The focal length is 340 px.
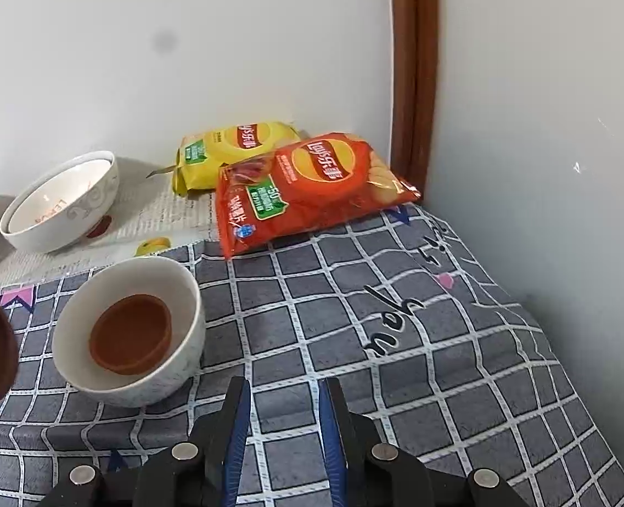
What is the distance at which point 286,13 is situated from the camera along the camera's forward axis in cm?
39.9

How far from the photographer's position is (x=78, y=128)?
0.409m

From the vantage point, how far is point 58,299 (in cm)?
28.8

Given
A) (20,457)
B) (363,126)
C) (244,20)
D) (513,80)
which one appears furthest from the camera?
(363,126)

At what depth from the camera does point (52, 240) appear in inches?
12.64

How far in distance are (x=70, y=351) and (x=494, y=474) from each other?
25.9cm

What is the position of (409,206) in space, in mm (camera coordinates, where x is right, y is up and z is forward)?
(108, 55, 365)

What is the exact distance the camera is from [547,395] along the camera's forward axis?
0.683ft

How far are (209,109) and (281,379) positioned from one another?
0.417 meters

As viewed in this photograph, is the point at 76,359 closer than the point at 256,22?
Yes

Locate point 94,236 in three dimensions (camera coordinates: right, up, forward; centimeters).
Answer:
(-28.0, 3.2, 37.5)

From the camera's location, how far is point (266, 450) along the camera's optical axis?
0.187 m

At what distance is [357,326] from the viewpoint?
24.1cm

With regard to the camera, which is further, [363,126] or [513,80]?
[363,126]

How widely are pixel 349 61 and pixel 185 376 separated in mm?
488

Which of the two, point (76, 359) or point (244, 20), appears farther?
point (244, 20)

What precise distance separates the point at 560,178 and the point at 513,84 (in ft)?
0.392

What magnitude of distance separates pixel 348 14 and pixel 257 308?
1.466ft

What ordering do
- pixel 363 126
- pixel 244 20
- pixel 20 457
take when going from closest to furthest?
1. pixel 20 457
2. pixel 244 20
3. pixel 363 126

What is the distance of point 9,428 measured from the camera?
0.549 ft

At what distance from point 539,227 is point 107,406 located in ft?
1.525

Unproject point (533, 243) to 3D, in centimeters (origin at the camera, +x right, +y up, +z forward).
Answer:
(26.4, 2.2, 34.2)

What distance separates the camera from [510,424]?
0.595 feet
